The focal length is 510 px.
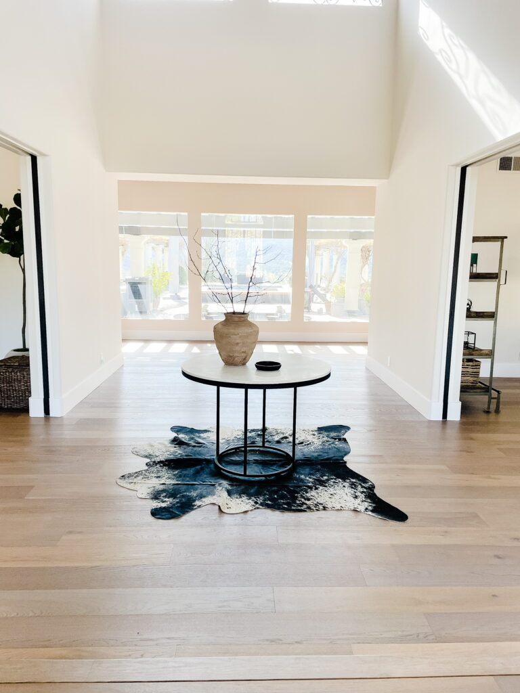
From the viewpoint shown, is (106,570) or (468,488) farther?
(468,488)

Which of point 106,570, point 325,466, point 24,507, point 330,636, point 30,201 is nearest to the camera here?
point 330,636

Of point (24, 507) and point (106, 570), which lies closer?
point (106, 570)

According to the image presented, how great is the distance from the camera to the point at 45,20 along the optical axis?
12.8 feet

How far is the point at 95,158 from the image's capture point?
17.2 ft

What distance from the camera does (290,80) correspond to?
17.8 feet

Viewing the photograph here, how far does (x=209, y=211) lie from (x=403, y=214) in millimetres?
4113

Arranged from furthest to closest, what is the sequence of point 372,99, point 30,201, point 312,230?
point 312,230, point 372,99, point 30,201

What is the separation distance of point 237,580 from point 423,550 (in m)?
0.94

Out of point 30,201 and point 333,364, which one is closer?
point 30,201

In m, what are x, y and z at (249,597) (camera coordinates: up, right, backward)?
(-1.05, -0.04, -2.11)

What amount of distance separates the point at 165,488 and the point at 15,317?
131 inches

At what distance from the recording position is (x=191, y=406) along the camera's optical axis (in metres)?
4.86

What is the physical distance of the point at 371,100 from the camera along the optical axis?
5.54 metres

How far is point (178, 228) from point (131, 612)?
24.2 feet

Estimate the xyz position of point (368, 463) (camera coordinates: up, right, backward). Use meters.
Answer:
(-0.82, 0.76, -3.54)

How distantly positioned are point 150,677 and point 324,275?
780cm

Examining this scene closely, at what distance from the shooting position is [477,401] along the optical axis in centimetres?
525

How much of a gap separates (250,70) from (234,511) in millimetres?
4605

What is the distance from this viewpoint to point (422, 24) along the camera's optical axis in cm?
466

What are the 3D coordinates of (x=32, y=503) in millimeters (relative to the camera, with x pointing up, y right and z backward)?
(-898, -1306, -2900)

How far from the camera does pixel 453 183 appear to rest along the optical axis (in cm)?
422

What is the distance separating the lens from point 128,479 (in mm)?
3199
